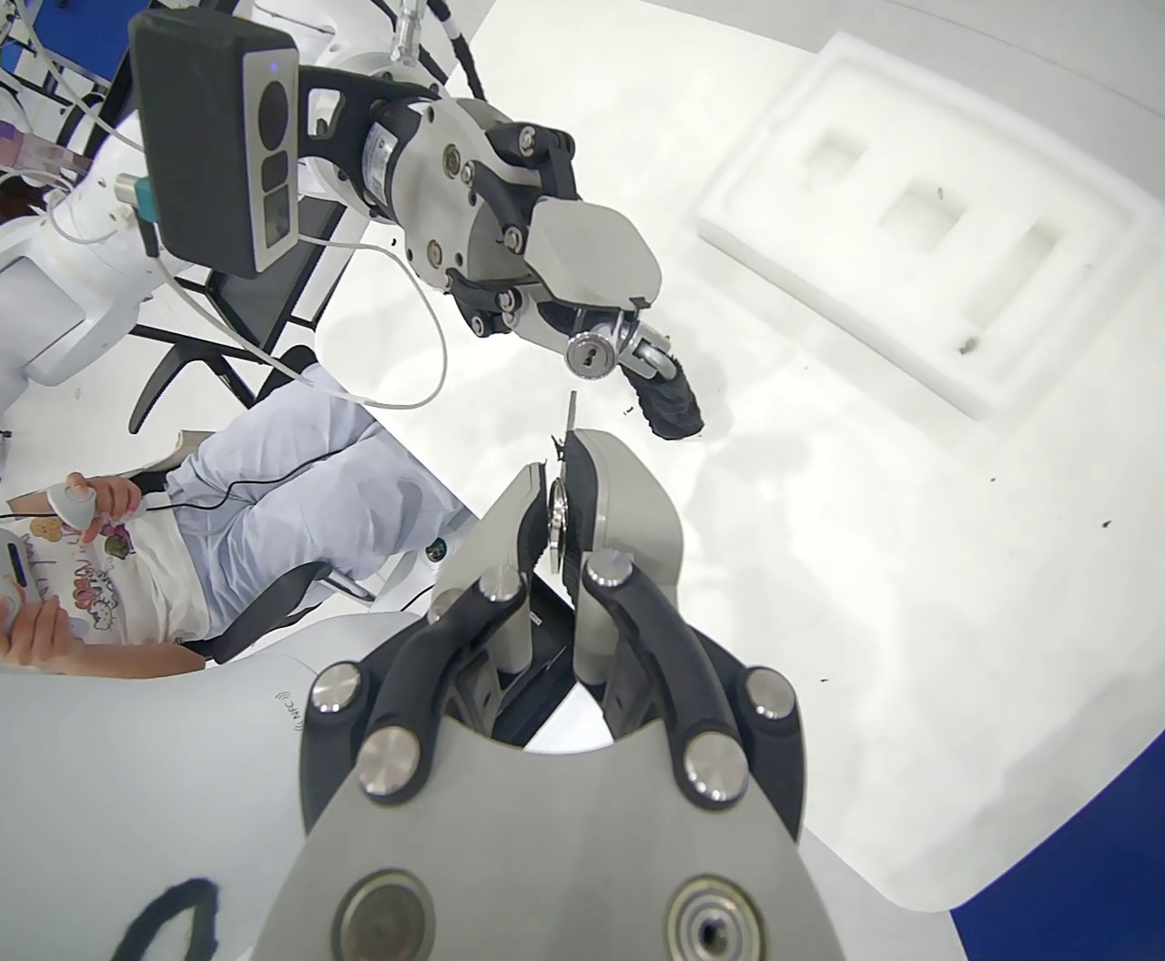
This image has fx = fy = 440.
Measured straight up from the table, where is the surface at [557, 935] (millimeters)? Measured up from the table, the surface at [557, 935] is at 408 millimetres.
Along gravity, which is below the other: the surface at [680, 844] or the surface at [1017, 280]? Of the surface at [680, 844] and the surface at [1017, 280], the surface at [1017, 280] is lower.
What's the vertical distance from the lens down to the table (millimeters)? The lens's height over the table is 448 millimetres.
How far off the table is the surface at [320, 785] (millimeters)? Measured up from the table, the surface at [320, 785] is at 407 millimetres.
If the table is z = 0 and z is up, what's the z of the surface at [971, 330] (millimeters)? Relative to the table, the height of the surface at [971, 330] is 32 millimetres.
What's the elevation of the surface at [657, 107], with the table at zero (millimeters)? The surface at [657, 107] is 0 millimetres above the table.
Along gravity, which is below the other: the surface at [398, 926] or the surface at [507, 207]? The one that's lower is the surface at [507, 207].
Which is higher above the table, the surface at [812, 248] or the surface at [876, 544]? The one that's higher is the surface at [812, 248].
